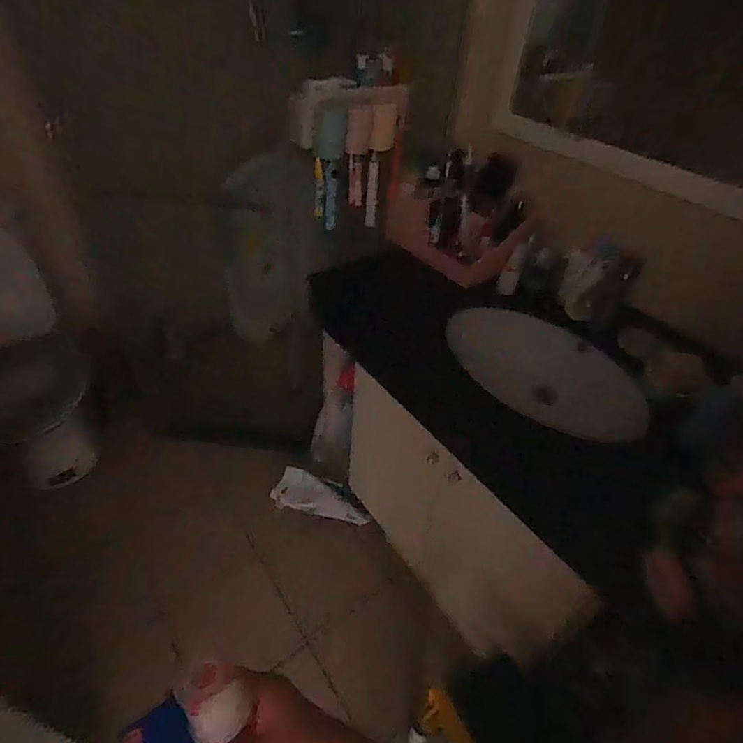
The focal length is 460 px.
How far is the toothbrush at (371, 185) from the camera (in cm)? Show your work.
Edges: (374, 152), (369, 228)
Real size across the line of sight ≈ 19.3 cm
Apparent size = √((374 - 369)² + (228 - 152)²) = 76 px
Distance from the camera = focal length × real size / apparent size = 460 × 19.3 / 76 = 116.8 cm
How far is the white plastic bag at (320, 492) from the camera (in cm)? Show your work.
Edges: (269, 495), (370, 518)
Real size across the line of sight ≈ 33.2 cm
Apparent size = √((370 - 269)² + (518 - 495)²) = 104 px
Distance from the camera = focal length × real size / apparent size = 460 × 33.2 / 104 = 146.8 cm
